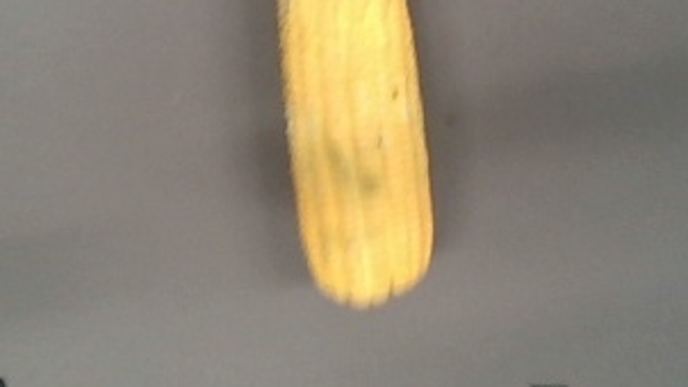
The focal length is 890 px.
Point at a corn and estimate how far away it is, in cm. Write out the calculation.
Pixel: (351, 76)
Edges: (286, 106), (418, 91)
Size in the image = √((418 − 286)² + (106 − 91)²) = 133 px
True size ≈ 4.7 cm
Depth = focal length × true size ÷ size in the image = 890 × 4.7 ÷ 133 = 31.5 cm
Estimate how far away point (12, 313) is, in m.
0.371
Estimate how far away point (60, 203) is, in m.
0.358
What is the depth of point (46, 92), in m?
0.344
